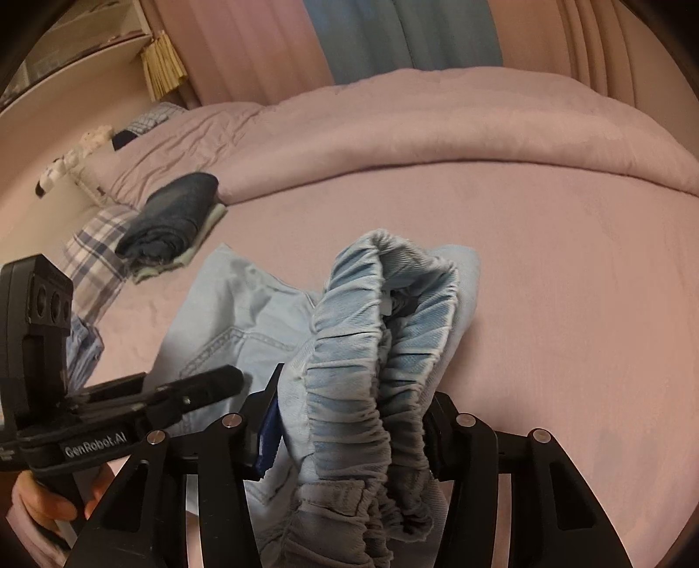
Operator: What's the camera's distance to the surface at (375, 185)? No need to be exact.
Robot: 15 inches
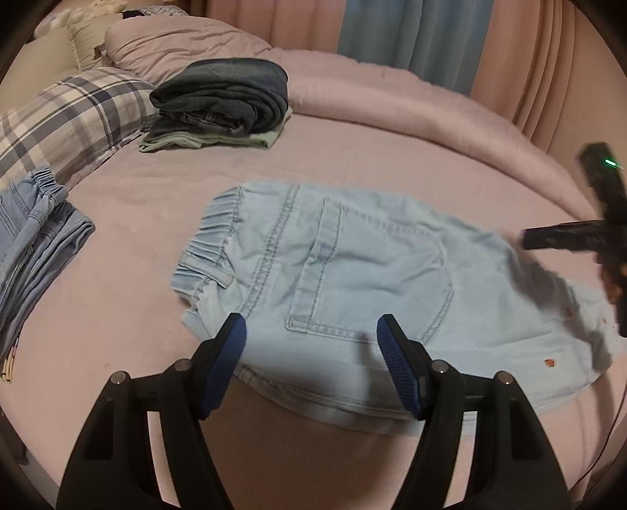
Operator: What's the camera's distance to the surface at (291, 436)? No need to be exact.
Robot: 4 inches
